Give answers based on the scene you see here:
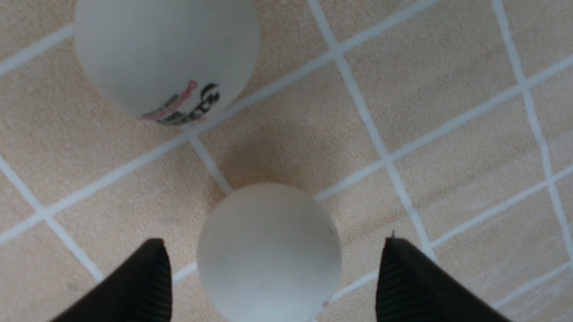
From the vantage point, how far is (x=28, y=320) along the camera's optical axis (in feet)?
0.497

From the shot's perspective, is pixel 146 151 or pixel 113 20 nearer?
pixel 113 20

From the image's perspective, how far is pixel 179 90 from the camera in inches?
3.81

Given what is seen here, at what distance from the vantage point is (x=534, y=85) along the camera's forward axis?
160 millimetres

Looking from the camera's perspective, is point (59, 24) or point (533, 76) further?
point (533, 76)

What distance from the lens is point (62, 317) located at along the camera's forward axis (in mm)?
81

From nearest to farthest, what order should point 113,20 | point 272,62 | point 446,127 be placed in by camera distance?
point 113,20 < point 272,62 < point 446,127

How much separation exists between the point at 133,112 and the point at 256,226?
0.136ft

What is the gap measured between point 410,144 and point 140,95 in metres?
0.092

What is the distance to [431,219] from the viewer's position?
0.560 ft

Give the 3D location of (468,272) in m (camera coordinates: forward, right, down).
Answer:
(0.183, 0.066, 0.040)

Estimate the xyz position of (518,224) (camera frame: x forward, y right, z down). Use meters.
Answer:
(0.180, 0.082, 0.023)

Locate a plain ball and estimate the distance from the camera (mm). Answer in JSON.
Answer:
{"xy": [269, 257], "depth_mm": 120}

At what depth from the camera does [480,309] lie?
0.086 metres

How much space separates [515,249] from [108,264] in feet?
0.464

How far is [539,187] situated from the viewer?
0.176 meters

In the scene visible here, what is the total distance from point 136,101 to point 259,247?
0.152 ft

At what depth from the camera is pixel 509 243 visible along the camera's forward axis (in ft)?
0.598
